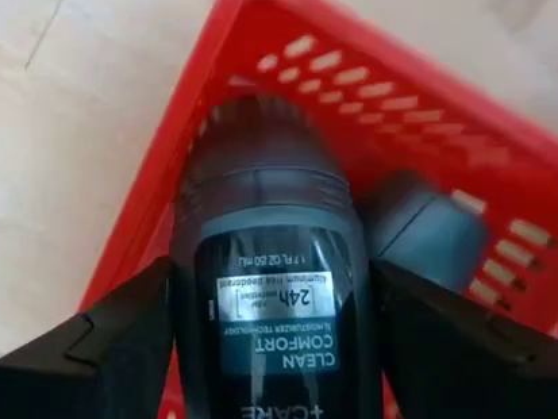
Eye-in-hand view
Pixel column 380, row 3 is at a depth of 139 mm.
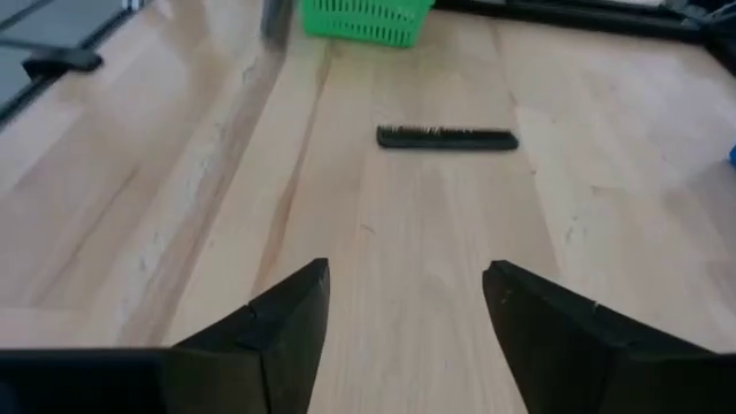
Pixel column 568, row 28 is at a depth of 506 mm.
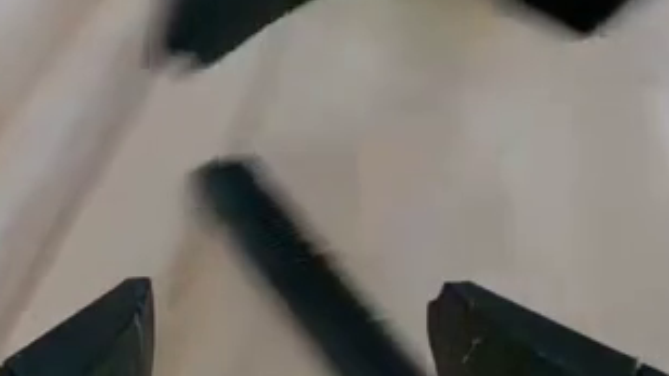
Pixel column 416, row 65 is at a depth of 364 mm.
